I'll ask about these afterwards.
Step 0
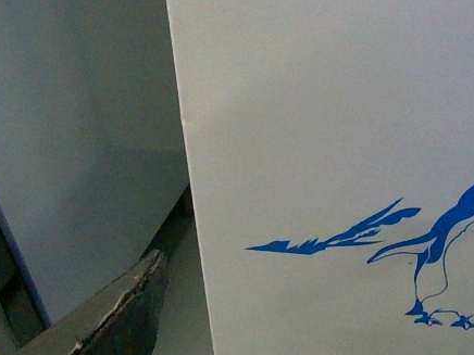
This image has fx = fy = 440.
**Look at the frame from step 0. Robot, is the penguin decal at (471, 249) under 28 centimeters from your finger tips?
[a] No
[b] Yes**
b

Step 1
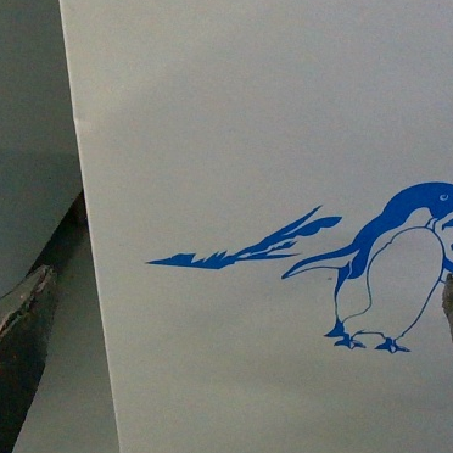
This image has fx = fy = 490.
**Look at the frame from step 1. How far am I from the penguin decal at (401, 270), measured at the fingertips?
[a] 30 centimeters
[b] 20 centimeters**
b

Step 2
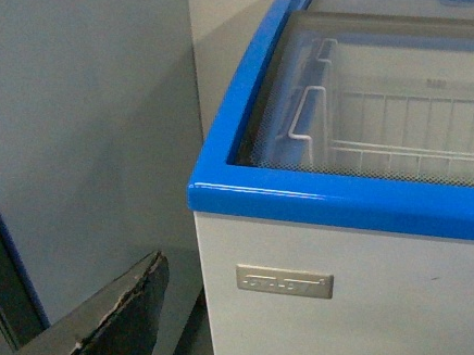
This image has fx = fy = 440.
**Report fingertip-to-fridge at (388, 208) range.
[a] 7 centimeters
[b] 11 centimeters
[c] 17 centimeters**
c

